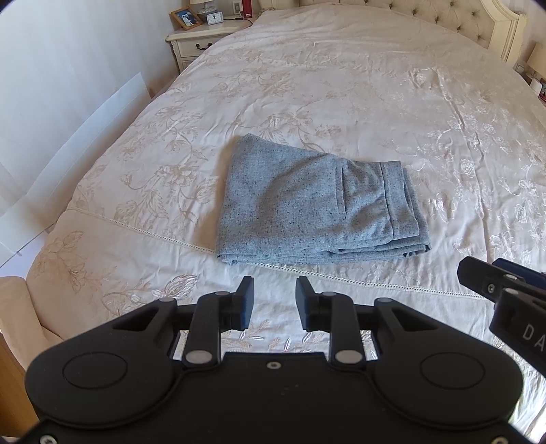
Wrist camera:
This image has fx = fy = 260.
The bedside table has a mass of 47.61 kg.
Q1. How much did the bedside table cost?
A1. The photo doesn't show what the bedside table cost.

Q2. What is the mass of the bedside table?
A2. 47.61 kg

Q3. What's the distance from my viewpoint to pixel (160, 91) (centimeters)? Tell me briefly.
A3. 148.6 cm.

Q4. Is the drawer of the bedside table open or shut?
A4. Shut

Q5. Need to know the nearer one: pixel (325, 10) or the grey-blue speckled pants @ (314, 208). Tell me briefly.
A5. The grey-blue speckled pants @ (314, 208) is closest.

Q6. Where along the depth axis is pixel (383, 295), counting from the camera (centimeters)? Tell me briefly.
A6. About 35.2 cm from the camera.

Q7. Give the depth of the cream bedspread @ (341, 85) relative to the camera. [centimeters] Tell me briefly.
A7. Roughly 63.1 cm.

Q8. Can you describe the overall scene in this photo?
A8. A robot gripper with black jaws is held over a bed with a pale, patterned cover. A grey-blue piece of fabric lies on the bed, and a light-coloured bedside table stands near the top left. A tufted headboard is partly visible at the top right.

